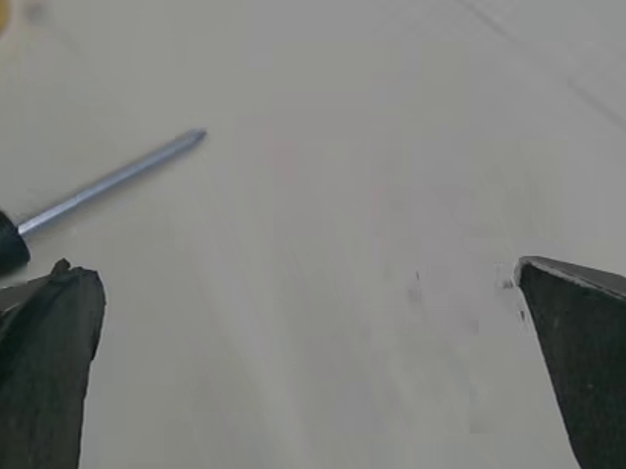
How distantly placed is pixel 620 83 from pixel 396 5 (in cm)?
11.2

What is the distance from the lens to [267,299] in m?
0.195

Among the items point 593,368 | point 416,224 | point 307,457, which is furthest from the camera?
point 416,224

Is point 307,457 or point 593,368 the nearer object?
point 593,368

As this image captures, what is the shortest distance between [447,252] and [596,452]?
0.467ft

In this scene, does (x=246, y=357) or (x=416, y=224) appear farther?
(x=416, y=224)

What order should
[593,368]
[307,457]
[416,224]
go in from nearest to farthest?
[593,368]
[307,457]
[416,224]

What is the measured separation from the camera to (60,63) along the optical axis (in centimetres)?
19.8

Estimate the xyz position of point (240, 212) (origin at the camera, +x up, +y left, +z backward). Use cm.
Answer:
(0.7, 2.5, -20.1)

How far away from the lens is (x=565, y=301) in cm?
9.0

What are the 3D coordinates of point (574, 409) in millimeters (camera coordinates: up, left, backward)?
(-24, -36, -88)

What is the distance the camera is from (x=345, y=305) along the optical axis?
0.203 metres

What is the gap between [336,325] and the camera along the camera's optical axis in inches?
7.85

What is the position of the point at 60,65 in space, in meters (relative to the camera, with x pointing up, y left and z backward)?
(0.057, 0.085, -0.198)

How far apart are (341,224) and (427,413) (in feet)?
0.221

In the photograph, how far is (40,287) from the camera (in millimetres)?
81

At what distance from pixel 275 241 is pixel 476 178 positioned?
8.7 centimetres

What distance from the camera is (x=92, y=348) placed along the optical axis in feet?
0.319

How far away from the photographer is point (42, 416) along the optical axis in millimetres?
72

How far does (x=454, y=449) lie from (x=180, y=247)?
106 millimetres

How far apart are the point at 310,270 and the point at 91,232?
71 mm

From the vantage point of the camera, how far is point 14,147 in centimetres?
18.3

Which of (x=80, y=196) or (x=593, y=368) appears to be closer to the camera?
(x=593, y=368)
